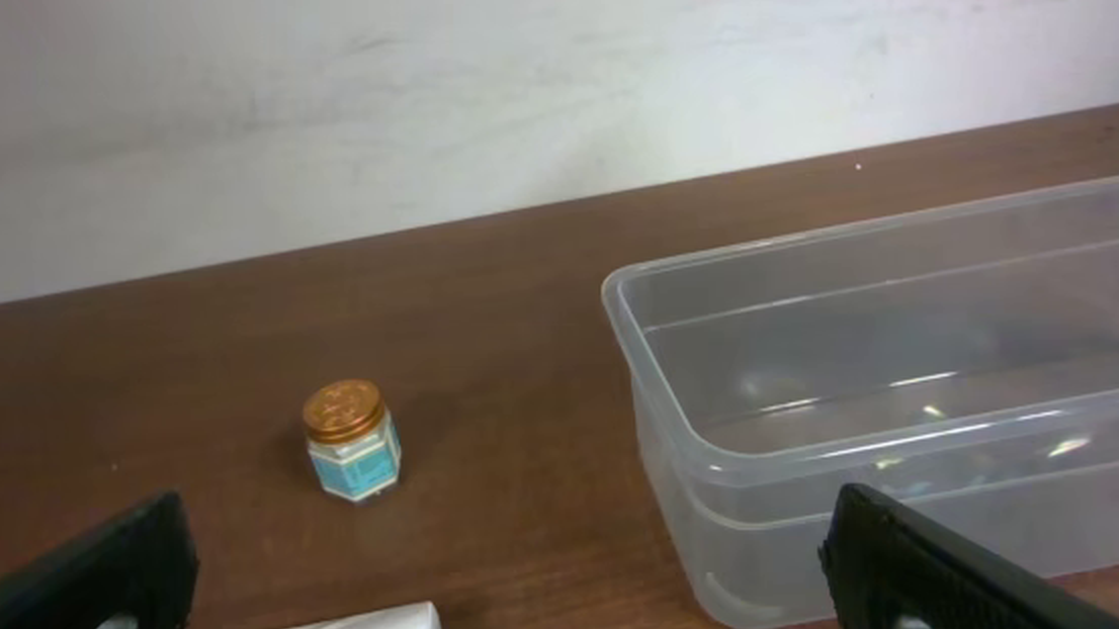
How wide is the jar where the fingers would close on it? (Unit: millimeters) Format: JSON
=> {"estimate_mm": 42}
